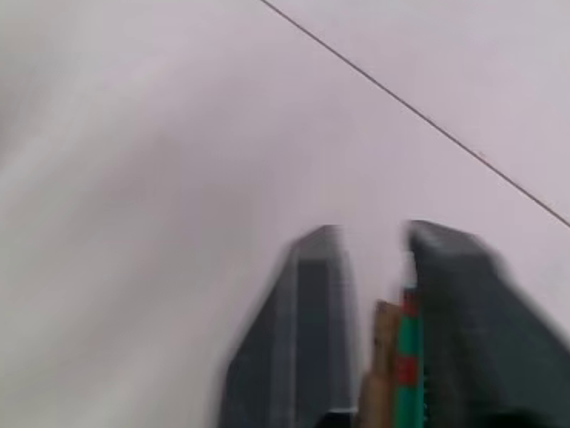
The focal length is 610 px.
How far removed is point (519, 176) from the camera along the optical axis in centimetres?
21.5

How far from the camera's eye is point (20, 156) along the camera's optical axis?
0.181 meters

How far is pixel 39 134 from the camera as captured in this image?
186mm

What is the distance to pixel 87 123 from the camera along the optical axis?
0.191 metres

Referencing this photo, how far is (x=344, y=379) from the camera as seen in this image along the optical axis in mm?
66

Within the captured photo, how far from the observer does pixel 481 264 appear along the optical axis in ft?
0.269

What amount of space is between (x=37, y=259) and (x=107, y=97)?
6.1 centimetres

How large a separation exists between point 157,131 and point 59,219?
1.67 inches

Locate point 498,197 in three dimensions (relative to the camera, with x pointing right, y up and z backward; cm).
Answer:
(7.3, 0.6, -20.7)

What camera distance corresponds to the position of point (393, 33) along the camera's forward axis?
9.59 inches

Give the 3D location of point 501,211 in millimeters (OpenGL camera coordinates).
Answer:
(73, 1, -204)

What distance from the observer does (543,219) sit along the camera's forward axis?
0.206 metres

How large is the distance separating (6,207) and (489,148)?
16.2cm

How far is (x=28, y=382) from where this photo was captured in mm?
147

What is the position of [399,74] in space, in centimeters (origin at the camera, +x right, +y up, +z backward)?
(4.3, 5.3, -23.0)
